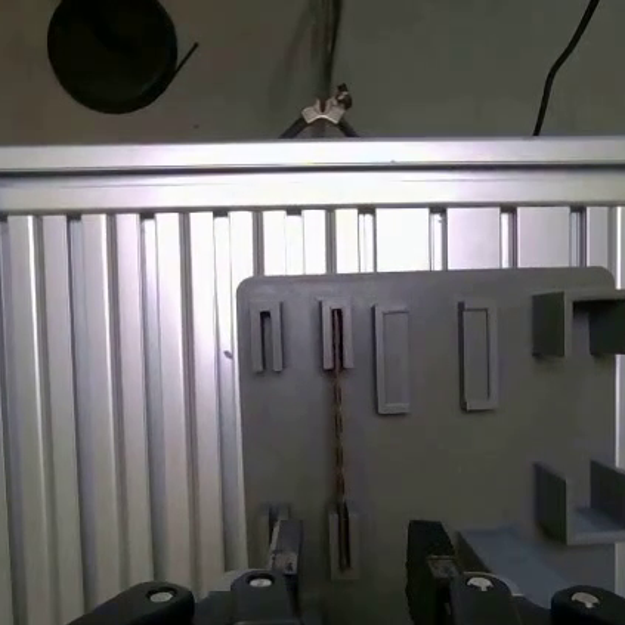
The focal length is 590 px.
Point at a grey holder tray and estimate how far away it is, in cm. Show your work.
Pixel: (479, 376)
Endpoints: (244, 470), (611, 459)
Span in pixels = √((611 − 244)² + (470 − 459)²) = 367 px
Actual span ≈ 20.5 cm
Distance from the camera = focal length × actual span / span in pixels = 590 × 20.5 / 367 = 33.0 cm
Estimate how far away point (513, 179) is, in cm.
32.1
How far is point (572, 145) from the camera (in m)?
0.32
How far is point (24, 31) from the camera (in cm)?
109.0
